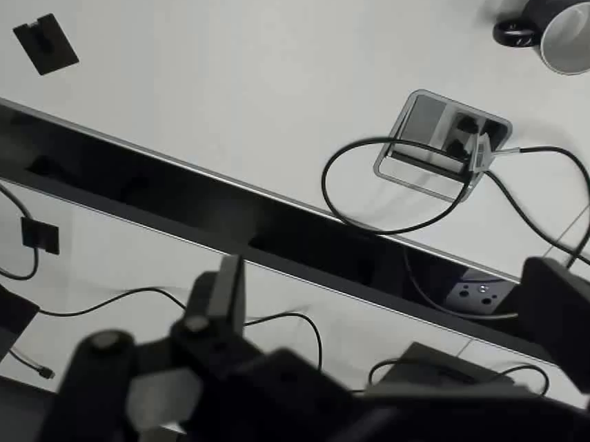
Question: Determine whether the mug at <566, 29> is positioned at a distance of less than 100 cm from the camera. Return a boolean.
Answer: true

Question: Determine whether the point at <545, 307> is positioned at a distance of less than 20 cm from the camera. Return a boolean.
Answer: true

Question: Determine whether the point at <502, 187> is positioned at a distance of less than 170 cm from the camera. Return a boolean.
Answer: true

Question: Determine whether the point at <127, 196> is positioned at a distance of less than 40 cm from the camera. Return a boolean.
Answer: false

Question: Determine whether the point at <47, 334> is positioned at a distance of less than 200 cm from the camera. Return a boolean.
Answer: true

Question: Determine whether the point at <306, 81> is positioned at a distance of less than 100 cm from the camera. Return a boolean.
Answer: true

